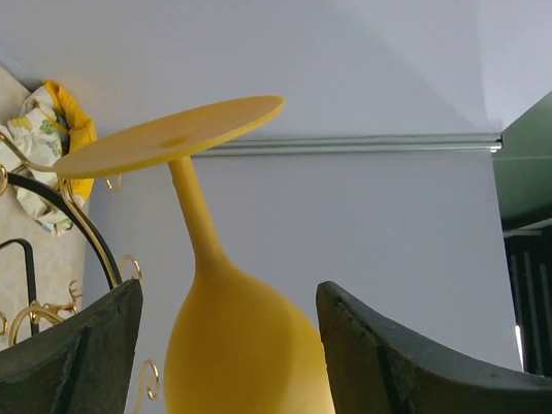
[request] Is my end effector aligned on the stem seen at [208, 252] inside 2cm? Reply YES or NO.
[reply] YES
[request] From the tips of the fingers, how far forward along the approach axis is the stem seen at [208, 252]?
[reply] The stem seen at [208, 252] is 1.4cm ahead.
